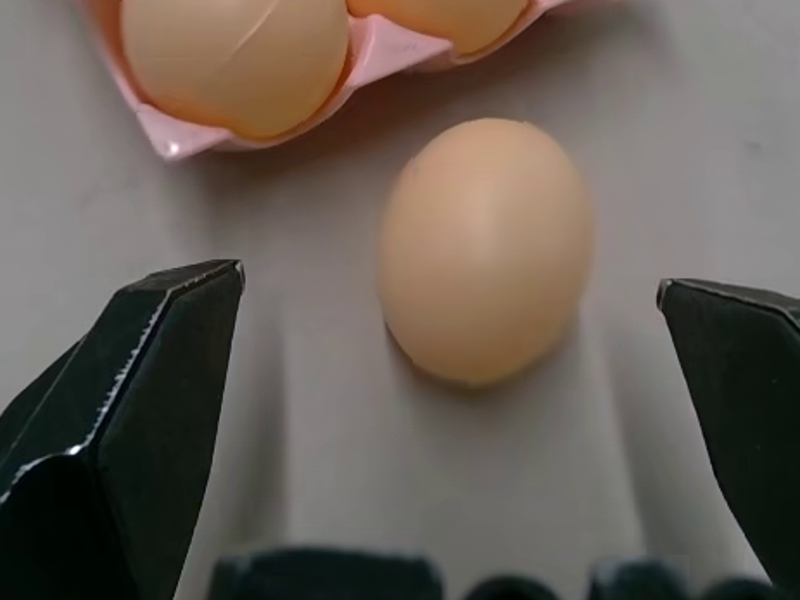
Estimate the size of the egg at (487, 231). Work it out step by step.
Real size ≈ 4.5 cm
Endpoints: (463, 383), (506, 122)
Size in the image = √((506 - 463)² + (383 - 122)²) = 265 px
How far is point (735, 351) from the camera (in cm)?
8.2
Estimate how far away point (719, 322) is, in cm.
8.7
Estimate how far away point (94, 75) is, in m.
0.140
